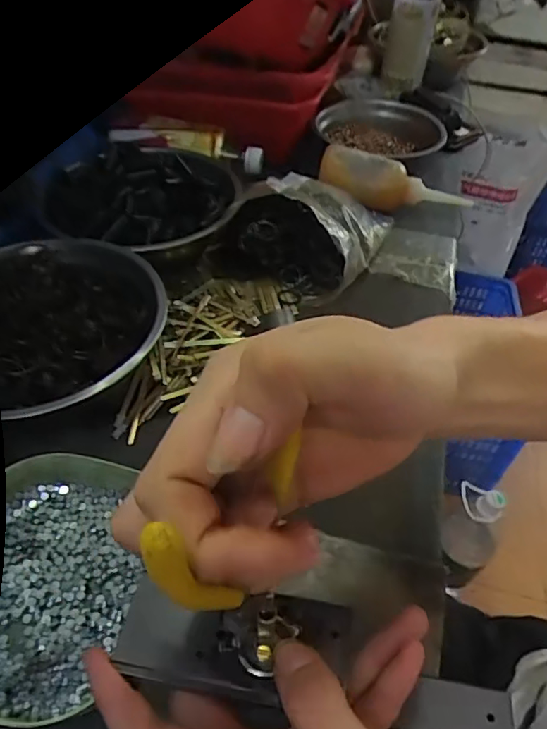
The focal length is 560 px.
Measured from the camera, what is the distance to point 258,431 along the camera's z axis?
0.528ft

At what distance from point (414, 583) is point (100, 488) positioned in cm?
21.1

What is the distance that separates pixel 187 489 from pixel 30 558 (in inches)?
9.24

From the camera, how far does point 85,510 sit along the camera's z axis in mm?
372

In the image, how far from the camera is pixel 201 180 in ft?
1.871

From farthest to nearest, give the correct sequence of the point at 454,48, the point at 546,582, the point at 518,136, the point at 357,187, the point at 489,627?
the point at 518,136 > the point at 546,582 > the point at 454,48 > the point at 357,187 > the point at 489,627

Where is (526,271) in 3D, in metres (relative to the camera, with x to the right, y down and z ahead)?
(0.703, -0.258, 1.550)

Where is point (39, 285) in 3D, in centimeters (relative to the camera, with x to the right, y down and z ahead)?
(-19.2, -6.5, 45.6)

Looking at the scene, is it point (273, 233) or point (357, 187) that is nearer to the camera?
point (273, 233)

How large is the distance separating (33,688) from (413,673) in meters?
0.198

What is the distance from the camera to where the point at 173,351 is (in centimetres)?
46.4

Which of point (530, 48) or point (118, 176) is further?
point (530, 48)

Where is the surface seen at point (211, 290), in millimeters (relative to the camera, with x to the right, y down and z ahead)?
(-59, -70, 525)

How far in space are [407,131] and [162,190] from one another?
1.420ft

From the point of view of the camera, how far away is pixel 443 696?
10.98 inches

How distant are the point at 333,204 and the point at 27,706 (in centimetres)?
46.7

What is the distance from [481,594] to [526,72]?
43.85 inches

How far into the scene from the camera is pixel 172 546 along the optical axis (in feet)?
0.456

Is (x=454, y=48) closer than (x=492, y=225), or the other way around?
(x=454, y=48)

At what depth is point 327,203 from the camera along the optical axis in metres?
0.548

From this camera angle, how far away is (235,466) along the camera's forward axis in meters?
0.162

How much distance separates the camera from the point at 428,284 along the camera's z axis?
574 millimetres

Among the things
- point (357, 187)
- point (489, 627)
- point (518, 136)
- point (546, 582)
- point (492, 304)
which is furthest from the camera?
point (492, 304)
